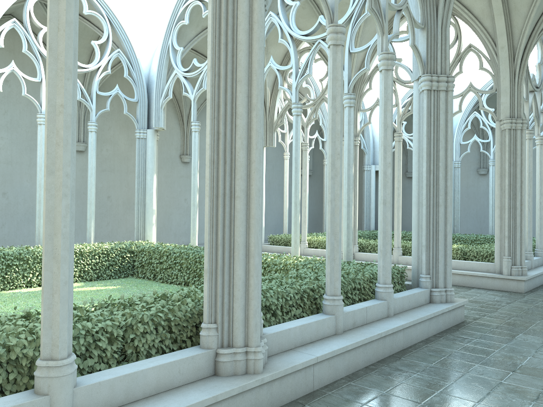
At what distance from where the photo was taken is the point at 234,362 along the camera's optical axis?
164 inches

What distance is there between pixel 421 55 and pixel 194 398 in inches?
250

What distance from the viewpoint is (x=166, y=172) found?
62.5ft

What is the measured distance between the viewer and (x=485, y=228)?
23.7 meters

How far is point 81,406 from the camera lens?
10.6 ft

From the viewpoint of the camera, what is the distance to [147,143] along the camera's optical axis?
13296 mm

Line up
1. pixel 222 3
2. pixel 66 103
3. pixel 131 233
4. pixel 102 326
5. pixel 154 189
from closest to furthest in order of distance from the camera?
pixel 66 103 < pixel 102 326 < pixel 222 3 < pixel 154 189 < pixel 131 233

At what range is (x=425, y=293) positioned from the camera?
24.4 ft

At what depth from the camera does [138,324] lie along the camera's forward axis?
403cm

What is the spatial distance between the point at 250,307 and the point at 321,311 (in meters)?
2.07

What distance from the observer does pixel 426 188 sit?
25.1ft

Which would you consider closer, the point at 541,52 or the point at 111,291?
the point at 111,291

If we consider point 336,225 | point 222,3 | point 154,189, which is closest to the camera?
point 222,3

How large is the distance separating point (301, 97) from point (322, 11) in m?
7.18

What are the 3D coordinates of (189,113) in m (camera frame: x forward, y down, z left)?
(19.54, -3.76, 3.43)

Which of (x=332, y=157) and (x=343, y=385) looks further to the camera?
(x=332, y=157)

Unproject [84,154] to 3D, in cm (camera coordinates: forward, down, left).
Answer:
(1645, -172, 656)

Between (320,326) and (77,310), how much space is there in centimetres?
259

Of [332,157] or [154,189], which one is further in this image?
[154,189]

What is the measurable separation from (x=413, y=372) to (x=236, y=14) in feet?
13.9

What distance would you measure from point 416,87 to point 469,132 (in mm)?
18199

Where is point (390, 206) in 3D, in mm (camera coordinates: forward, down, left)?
(6587, 48, -1660)

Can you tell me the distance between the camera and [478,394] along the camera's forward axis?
472 centimetres
